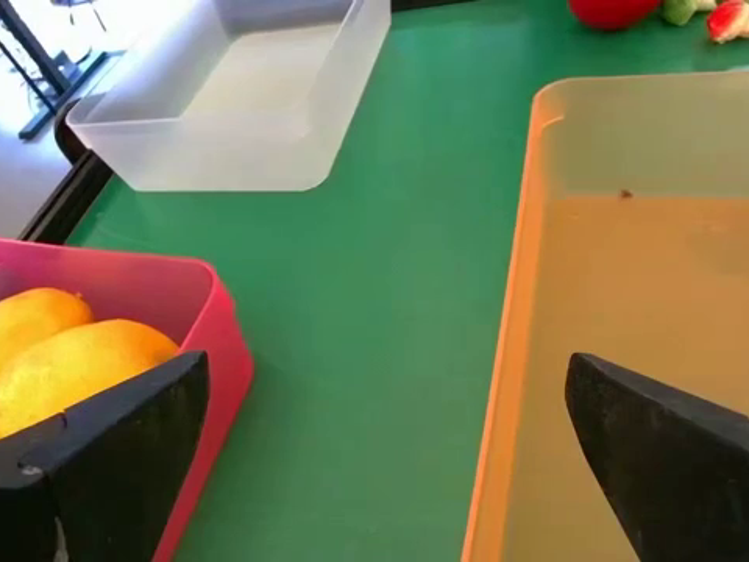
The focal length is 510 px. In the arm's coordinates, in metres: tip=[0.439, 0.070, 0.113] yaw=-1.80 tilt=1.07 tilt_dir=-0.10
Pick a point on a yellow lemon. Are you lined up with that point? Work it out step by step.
Yellow lemon: pixel (38, 313)
Where the gripper would land if it went straight down: (449, 529)
Gap right in the picture ≈ -0.192 m
Gap up in the picture ≈ 0.102 m
Picture right, in the arm's axes = (cos(yaw), sin(yaw)) = (cos(-1.80), sin(-1.80)) = (-0.227, -0.974)
Picture up, in the arm's axes = (-sin(yaw), cos(yaw)) = (0.974, -0.227)
Move = gap right × picture right + gap up × picture up = -0.192 × (-0.227, -0.974) + 0.102 × (0.974, -0.227) = (0.143, 0.164) m
Target = tip + move = (0.439, 0.070) + (0.143, 0.164) = (0.582, 0.234) m
Length of the move = √(0.143² + 0.164²) = 0.218 m
Lined up (within 0.02 m)? 0.218 ≥ 0.02, so no
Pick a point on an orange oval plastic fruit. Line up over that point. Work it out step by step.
Orange oval plastic fruit: pixel (103, 352)
Where the gripper would land if it went straight down: (449, 529)
Gap right in the picture ≈ -0.134 m
Gap up in the picture ≈ 0.063 m
Picture right, in the arm's axes = (cos(yaw), sin(yaw)) = (cos(-1.80), sin(-1.80)) = (-0.227, -0.974)
Picture up, in the arm's axes = (-sin(yaw), cos(yaw)) = (0.974, -0.227)
Move = gap right × picture right + gap up × picture up = -0.134 × (-0.227, -0.974) + 0.063 × (0.974, -0.227) = (0.092, 0.116) m
Target = tip + move = (0.439, 0.070) + (0.092, 0.116) = (0.531, 0.186) m
Length of the move = √(0.092² + 0.116²) = 0.148 m
Already lined up (within 0.02 m)? 0.148 ≥ 0.02, so no
